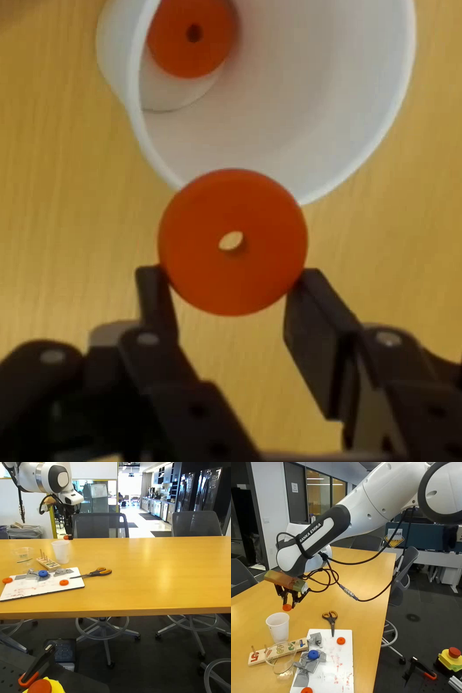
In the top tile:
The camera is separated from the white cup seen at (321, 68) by 0.225 m.
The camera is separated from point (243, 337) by 0.346 m.
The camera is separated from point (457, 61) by 0.334 m.
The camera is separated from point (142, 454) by 0.105 m.
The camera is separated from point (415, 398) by 0.107 m.
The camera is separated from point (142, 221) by 0.305 m.
